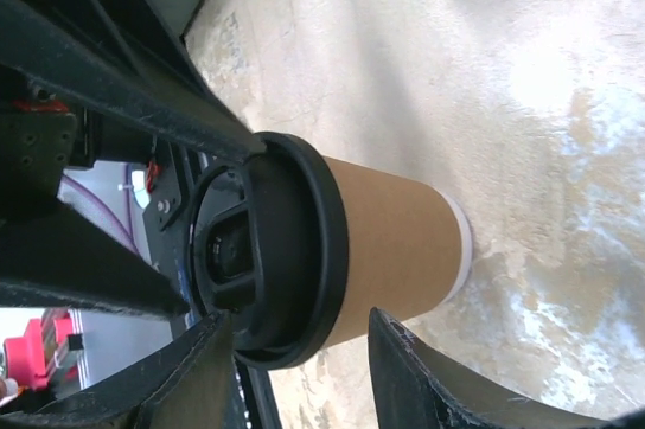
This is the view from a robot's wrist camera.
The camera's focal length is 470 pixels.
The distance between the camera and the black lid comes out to 13.9 centimetres.
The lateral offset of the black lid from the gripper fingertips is 0.9 centimetres to the left.
